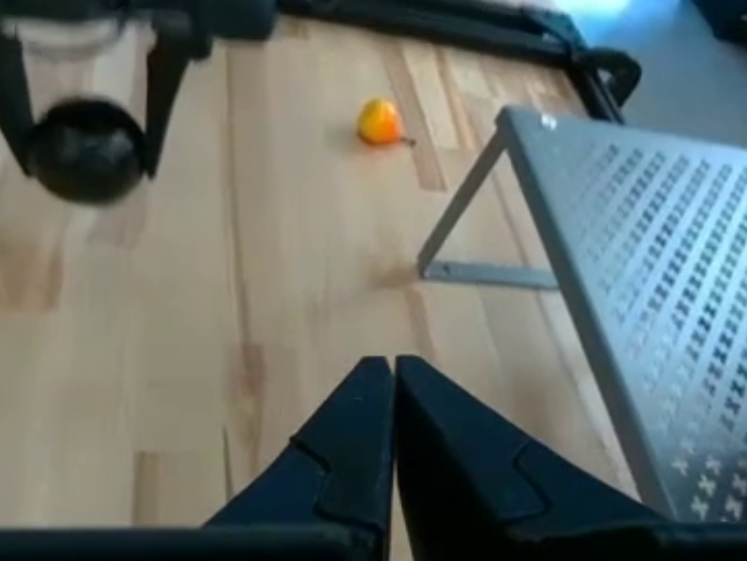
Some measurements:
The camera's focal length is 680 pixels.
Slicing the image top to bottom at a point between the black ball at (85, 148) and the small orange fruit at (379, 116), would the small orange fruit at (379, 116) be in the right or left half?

Right

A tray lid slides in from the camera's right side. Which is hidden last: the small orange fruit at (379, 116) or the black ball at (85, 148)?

The black ball

